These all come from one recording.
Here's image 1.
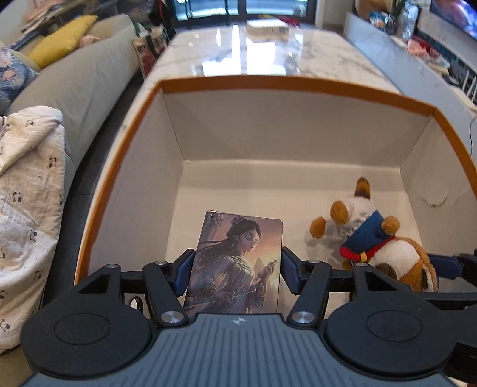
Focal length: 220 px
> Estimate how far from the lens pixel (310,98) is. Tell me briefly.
Estimated at 16.7 cm.
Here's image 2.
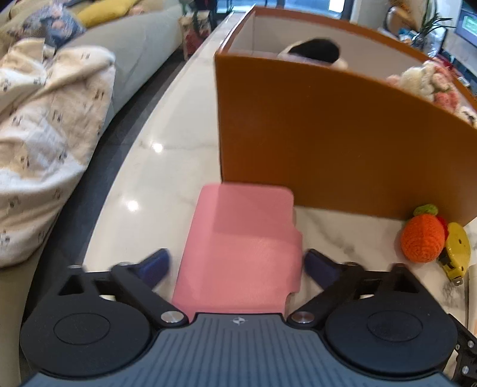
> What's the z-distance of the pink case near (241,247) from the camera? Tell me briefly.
About 12.4 cm from the camera.
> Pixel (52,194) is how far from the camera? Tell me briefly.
It's 35.9 cm away.
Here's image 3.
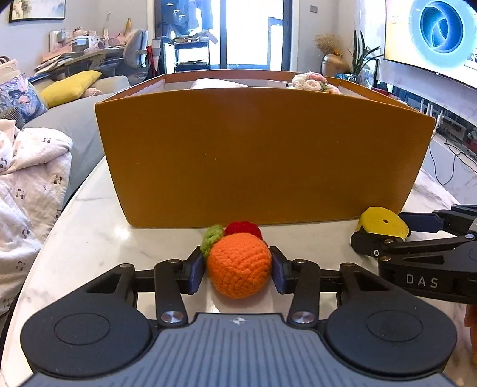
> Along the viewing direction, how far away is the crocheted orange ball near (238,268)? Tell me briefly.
The crocheted orange ball near (238,268) sits about 11.2 cm away.
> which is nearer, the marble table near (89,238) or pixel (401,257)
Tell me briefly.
Pixel (401,257) is closer.
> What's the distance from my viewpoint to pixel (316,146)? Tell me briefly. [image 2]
I'd estimate 11.4 cm.
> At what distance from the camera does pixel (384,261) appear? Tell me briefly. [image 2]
13.3 cm or so.
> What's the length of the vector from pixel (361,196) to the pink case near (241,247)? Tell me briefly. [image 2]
9.0 cm
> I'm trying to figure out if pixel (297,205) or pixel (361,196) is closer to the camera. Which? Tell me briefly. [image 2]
Closer: pixel (361,196)
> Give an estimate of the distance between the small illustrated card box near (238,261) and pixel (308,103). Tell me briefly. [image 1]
Approximately 14.1 cm.
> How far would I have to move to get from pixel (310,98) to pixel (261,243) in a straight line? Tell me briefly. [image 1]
It comes to 12.8 cm.
